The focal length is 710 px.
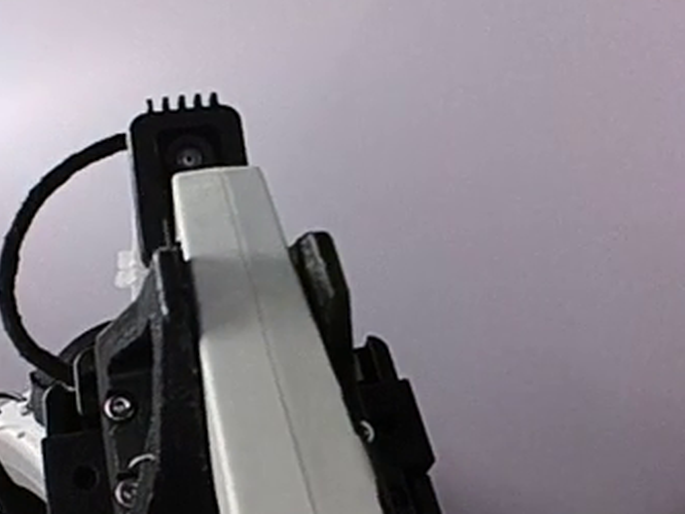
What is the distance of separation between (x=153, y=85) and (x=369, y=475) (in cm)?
62.5

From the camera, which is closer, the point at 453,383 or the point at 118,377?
the point at 118,377

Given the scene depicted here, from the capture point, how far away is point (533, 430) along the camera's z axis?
2.237 ft

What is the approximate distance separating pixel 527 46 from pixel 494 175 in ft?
0.434

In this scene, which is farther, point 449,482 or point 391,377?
point 449,482

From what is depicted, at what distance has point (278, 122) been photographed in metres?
0.656

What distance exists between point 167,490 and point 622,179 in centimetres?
63.0

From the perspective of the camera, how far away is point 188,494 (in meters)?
0.125

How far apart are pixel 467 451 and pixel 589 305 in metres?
0.192

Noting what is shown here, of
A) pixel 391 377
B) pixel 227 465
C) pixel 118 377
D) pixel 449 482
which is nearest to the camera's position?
pixel 227 465

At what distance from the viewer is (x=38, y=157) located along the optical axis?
657 millimetres

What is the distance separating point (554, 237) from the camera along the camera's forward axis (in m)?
0.665

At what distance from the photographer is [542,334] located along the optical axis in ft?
2.209

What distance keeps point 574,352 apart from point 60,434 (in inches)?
23.32

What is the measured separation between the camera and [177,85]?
652mm

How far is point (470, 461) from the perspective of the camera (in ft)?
2.253

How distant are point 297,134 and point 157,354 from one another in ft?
1.836

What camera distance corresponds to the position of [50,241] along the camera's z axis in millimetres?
664

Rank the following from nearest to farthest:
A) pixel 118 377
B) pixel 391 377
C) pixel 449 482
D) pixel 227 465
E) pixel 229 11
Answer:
pixel 227 465, pixel 118 377, pixel 391 377, pixel 229 11, pixel 449 482

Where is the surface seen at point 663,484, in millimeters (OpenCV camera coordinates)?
(352, 241, 686)

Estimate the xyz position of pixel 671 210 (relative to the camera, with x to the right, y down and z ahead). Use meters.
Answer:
(0.332, -0.054, 0.662)

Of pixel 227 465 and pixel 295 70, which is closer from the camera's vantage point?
pixel 227 465

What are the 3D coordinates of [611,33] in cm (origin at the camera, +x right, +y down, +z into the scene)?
(26.3, -22.8, 64.6)
